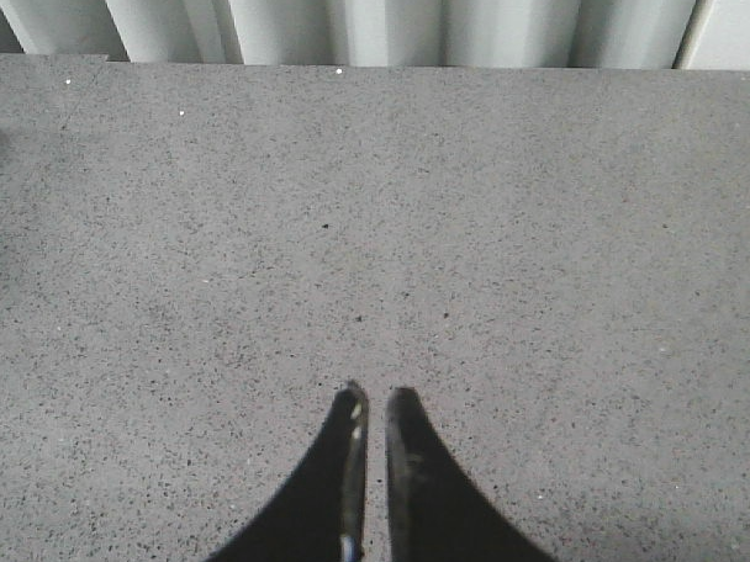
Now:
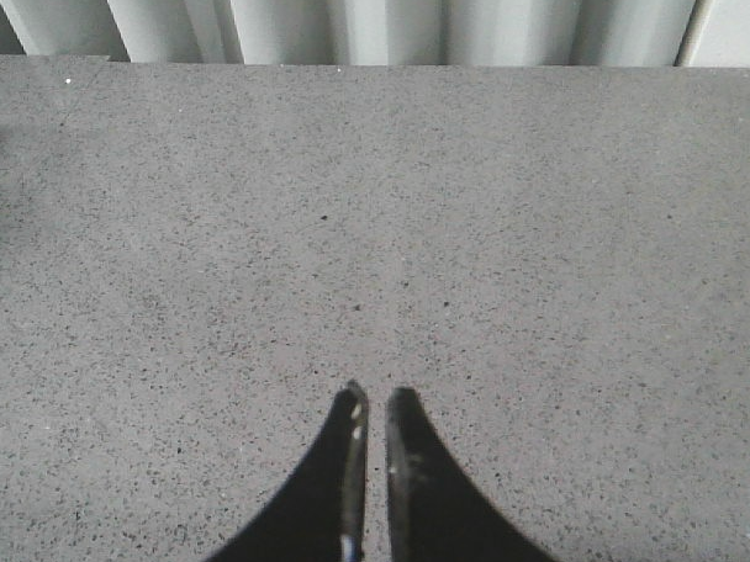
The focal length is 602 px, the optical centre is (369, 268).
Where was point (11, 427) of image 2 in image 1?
[26, 438]
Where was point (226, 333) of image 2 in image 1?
[231, 344]
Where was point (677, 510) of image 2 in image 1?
[667, 522]
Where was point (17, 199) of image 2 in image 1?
[22, 205]
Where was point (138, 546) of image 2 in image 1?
[152, 557]
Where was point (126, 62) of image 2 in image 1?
[125, 62]
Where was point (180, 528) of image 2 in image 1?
[192, 539]
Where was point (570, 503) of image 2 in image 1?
[565, 515]
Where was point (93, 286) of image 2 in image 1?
[100, 296]
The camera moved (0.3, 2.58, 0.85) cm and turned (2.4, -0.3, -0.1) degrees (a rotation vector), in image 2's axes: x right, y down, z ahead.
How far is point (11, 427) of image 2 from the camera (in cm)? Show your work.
Same point in image 1: (26, 438)
Lens distortion: small
With the camera's turn undone = (26, 438) rotated by (-2.4, 0.3, 0.1) degrees = (25, 464)
Shift in y = 464 − 427 = 37 px
Pixels from centre = 464 − 268 = 196 px
Depth = (focal length × move down − pixels from centre × move ahead) / shift = (602 × 2.58 − 196 × 0.85) / 37 = (1553.16 − 166.6) / 37 = 1386.56 / 37 = 37.5 cm
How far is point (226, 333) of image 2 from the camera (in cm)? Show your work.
Same point in image 1: (231, 344)
Lens distortion: small
With the camera's turn undone = (231, 344) rotated by (-2.4, 0.3, 0.1) degrees = (233, 369)
Shift in y = 369 − 333 = 36 px
Pixels from centre = 369 − 268 = 101 px
Depth = (focal length × move down − pixels from centre × move ahead) / shift = (602 × 2.58 − 101 × 0.85) / 36 = (1553.16 − 85.85) / 36 = 1467.31 / 36 = 40.8 cm
